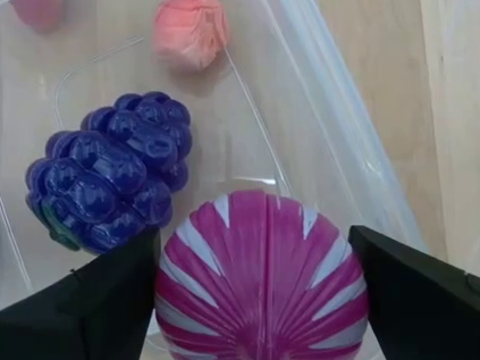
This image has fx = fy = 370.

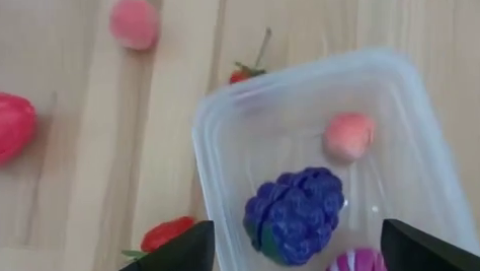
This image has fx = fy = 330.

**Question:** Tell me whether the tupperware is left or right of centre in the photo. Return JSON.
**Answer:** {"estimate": "right"}

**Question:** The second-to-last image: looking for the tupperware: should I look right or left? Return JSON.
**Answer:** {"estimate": "left"}

